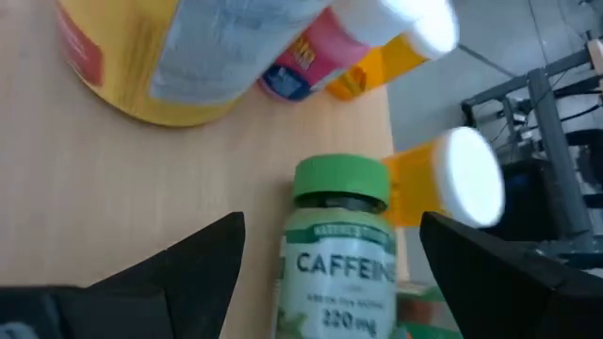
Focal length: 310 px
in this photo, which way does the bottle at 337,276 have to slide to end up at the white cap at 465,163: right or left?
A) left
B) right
B)
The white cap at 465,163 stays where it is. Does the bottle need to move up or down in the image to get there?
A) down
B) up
B)
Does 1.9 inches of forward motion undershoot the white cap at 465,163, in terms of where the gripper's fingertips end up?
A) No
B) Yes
A)
